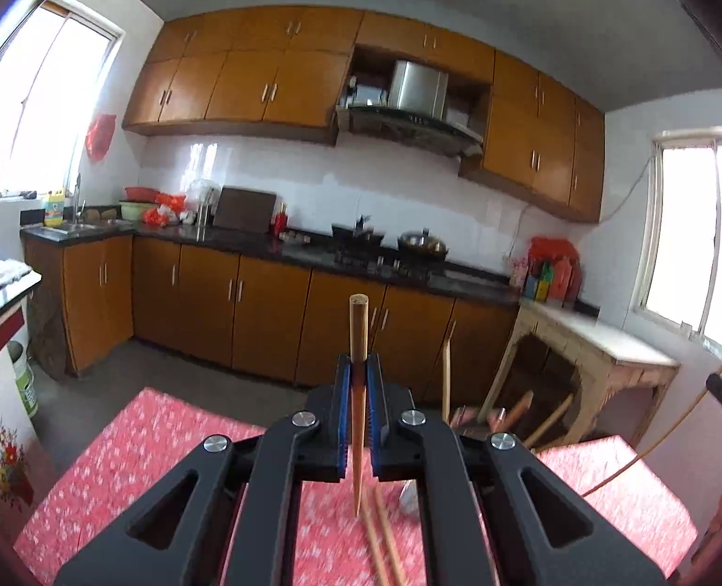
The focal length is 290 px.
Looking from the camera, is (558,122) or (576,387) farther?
(558,122)

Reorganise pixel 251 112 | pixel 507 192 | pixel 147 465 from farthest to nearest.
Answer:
pixel 507 192 → pixel 251 112 → pixel 147 465

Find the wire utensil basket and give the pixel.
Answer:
[472,414]

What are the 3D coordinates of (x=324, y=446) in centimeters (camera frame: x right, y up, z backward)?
(-1.0, -4.2, -7.1)

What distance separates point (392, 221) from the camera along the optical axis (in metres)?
1.913

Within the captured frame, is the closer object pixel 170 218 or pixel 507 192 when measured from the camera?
pixel 170 218

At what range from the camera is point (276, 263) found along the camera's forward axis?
4.529ft

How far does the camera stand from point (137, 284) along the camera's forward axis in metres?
1.374

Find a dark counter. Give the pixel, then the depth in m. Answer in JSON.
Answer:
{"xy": [277, 248], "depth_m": 1.508}

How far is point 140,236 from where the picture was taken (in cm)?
130.4

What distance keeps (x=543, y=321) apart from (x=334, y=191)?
150.3cm

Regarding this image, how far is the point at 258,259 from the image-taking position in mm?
1371

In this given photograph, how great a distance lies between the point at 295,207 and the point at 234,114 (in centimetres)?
77.4

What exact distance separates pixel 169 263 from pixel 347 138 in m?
1.389

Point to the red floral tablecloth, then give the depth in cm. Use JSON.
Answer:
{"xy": [142, 444], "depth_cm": 29.9}

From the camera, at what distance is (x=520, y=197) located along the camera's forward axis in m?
1.827

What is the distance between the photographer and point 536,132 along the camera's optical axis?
1.418 m

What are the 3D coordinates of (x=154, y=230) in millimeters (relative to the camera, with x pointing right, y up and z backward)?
(-1254, 380, -1385)

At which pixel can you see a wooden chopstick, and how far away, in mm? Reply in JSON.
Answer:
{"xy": [358, 333], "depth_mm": 114}

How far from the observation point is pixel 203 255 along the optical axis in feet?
4.429

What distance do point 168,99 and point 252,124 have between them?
2.369 ft
